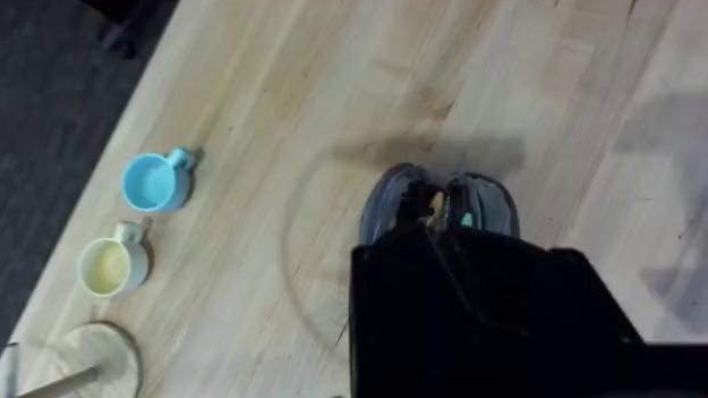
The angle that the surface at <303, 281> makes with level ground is 0°.
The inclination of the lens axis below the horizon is 80°.
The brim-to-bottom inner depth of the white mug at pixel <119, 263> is 3 cm.
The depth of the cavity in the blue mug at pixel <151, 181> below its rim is 3 cm.
